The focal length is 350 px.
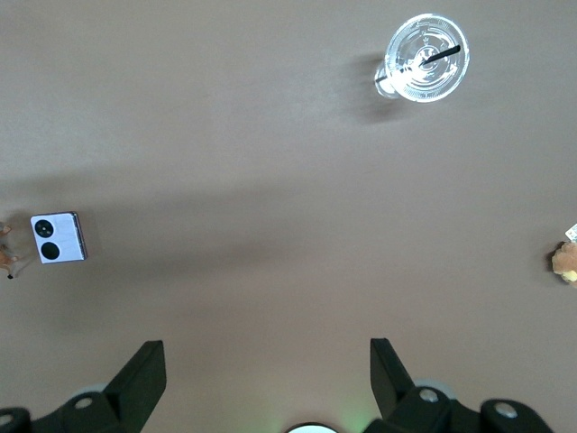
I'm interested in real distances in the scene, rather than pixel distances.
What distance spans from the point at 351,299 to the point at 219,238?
0.26 meters

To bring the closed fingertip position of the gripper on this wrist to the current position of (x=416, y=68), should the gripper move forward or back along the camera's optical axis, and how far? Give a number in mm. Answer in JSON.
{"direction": "forward", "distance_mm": 245}

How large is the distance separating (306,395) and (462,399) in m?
0.30

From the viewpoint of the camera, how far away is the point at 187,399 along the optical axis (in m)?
0.68

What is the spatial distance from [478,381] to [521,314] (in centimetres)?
15.3

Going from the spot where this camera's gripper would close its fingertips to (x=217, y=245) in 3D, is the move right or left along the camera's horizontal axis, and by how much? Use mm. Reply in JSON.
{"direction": "left", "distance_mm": 116}

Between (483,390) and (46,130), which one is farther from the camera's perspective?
(483,390)

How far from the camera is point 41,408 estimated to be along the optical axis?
0.69m

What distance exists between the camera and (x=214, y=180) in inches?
22.87

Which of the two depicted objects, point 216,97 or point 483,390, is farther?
point 483,390

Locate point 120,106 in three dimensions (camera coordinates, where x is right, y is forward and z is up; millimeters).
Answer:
(-273, 556, 178)

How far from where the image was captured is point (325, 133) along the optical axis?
561 millimetres

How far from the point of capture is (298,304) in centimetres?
63.0

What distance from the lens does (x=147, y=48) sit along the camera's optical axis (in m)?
0.54

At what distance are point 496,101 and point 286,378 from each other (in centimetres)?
60.5

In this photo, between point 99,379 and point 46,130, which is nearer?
point 46,130

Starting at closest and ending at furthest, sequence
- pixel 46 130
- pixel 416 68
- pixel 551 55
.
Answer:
pixel 416 68 < pixel 551 55 < pixel 46 130

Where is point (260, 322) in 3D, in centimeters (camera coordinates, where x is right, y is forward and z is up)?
(-5.6, 63.9, -19.1)

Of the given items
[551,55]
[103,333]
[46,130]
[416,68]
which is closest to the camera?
[416,68]

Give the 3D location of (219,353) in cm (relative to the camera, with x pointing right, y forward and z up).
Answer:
(-13.4, 65.5, -25.5)

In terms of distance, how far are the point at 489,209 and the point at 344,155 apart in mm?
264

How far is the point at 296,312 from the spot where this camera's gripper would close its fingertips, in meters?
0.48

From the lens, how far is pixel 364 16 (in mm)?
521

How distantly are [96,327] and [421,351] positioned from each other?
61.0 cm

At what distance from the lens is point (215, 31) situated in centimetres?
52.9

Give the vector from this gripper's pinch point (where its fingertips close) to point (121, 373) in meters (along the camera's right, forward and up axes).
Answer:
(-0.048, -0.043, 0.006)

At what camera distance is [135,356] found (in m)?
0.13
